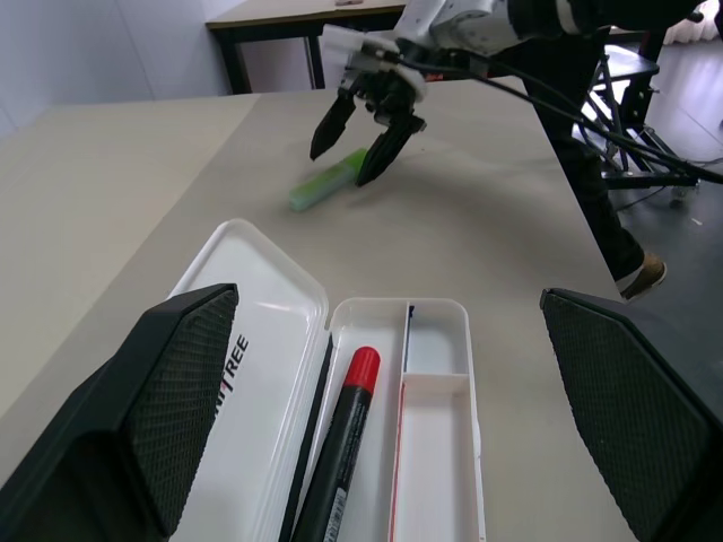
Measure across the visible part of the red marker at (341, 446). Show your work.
Actual size ≈ 1.8 cm
Edges: (324, 442), (358, 451)
Size in the image = √((358 - 324)² + (451 - 442)²) = 35 px
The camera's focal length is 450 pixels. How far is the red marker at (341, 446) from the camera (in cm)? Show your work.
Distance from the camera = focal length · actual size / size in the image = 450 · 1.8 / 35 = 23.1 cm
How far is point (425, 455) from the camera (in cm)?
22.6
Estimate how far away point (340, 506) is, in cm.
20.7
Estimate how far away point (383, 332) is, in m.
0.29
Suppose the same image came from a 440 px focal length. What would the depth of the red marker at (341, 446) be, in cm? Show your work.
Distance from the camera = focal length · actual size / size in the image = 440 · 1.8 / 35 = 22.6 cm
